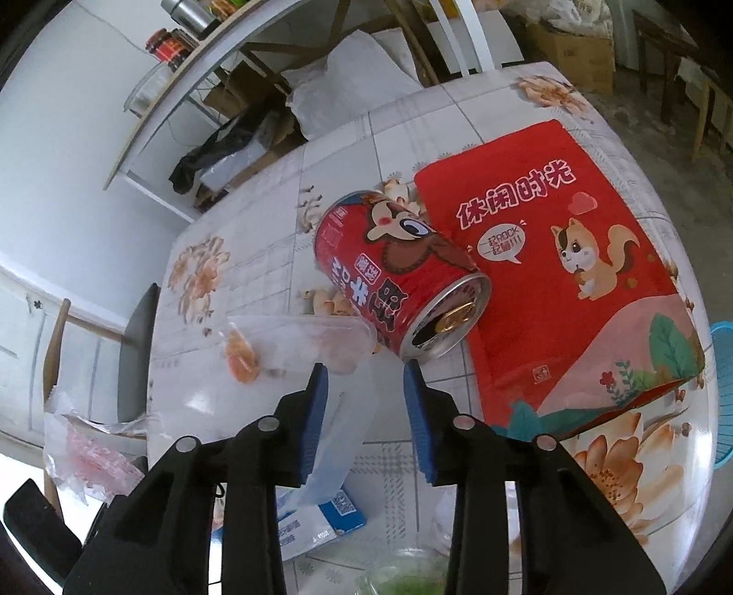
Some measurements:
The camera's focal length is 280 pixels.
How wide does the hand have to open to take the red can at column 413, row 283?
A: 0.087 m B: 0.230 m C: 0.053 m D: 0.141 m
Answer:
C
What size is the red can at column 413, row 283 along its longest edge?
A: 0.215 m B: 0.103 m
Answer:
B
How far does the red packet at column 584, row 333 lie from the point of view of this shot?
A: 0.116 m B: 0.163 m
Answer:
A
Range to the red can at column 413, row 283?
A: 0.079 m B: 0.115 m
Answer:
B
